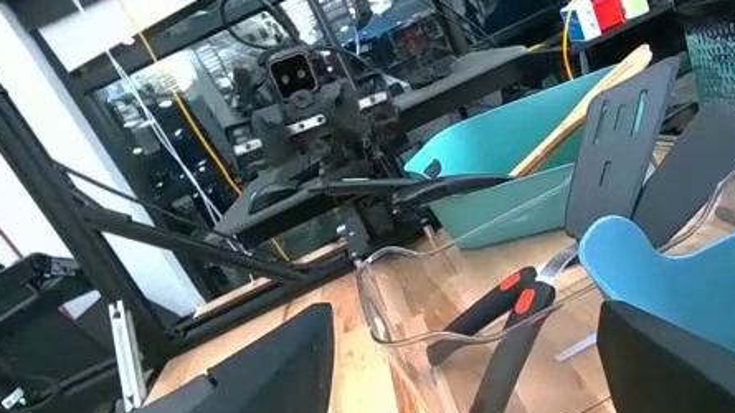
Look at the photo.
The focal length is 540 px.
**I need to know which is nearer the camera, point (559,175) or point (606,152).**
point (606,152)

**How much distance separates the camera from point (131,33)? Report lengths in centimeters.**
377.9

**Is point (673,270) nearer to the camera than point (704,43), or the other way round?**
point (673,270)

